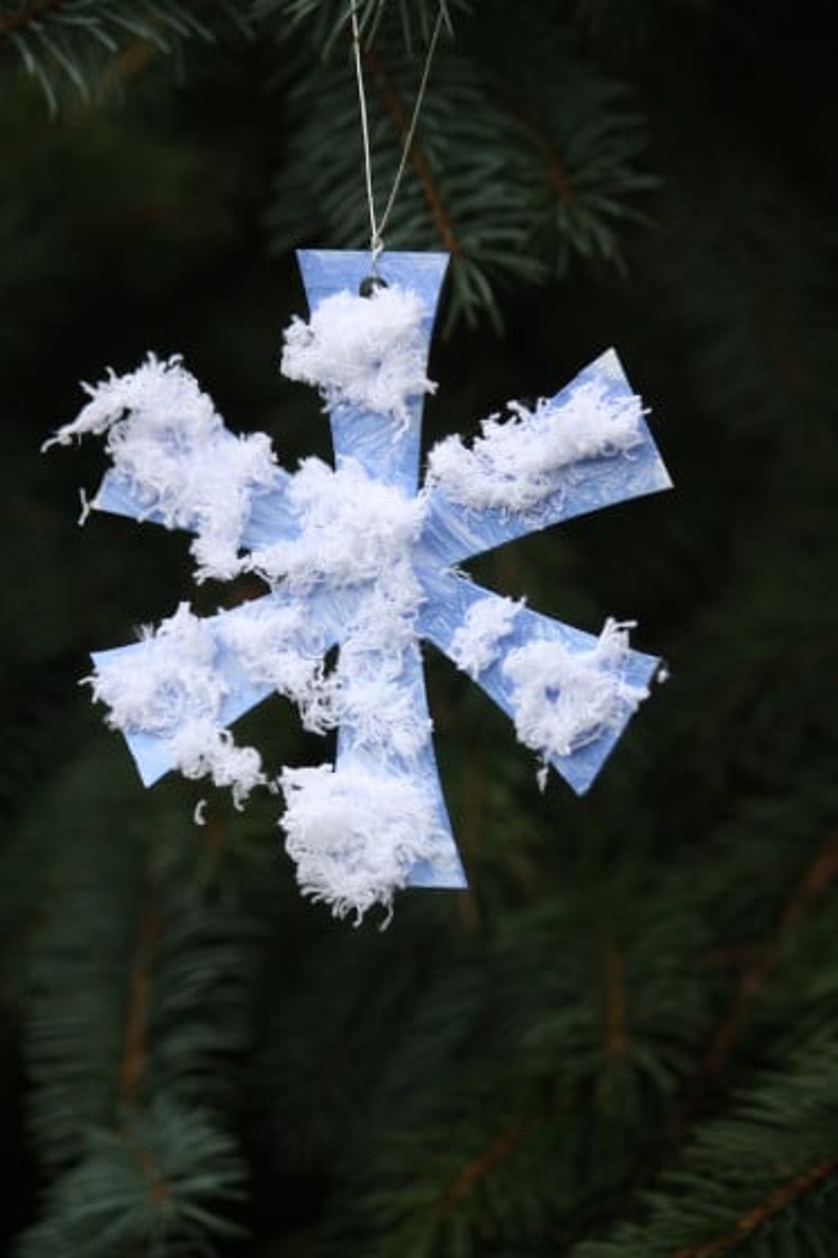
Quick check: width of the snowflake ornament near (365, 580)? (in cm) 9.3 cm.
